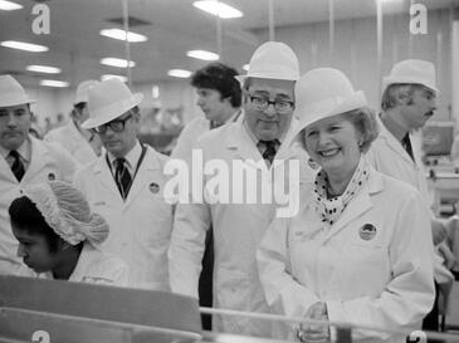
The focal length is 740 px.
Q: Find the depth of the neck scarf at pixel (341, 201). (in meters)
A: 2.042 meters
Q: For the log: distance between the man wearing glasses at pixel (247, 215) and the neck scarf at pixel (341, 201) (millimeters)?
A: 393 millimeters
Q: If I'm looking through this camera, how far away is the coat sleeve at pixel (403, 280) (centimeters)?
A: 196.4 centimeters
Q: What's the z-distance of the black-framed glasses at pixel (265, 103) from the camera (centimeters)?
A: 224.5 centimeters
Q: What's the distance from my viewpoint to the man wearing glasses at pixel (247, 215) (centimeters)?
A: 234.0 centimeters
